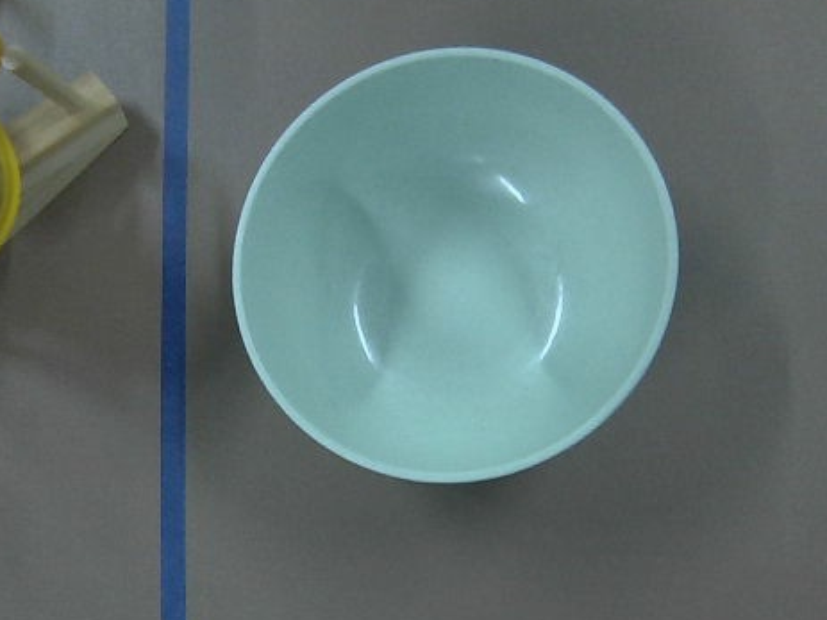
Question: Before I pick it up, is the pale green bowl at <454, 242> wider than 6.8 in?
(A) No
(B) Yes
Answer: (A) No

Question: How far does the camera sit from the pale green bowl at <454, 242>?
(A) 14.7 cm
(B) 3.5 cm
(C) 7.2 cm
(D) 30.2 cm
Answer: (D) 30.2 cm

